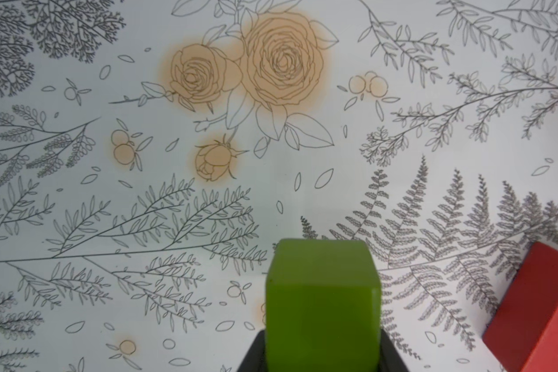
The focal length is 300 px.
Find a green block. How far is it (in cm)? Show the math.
Pixel: (322, 283)
Opposite edges: (265, 340), (379, 341)
Size in the image = sqrt((379 - 265)^2 + (341 - 340)^2) = 114 px
Actual size: about 2.9 cm
Distance from the camera = focal length * actual size / size in the image = 300 * 2.9 / 114 = 7.6 cm
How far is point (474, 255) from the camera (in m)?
0.156
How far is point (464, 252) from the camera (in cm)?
15.6
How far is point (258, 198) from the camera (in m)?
0.152
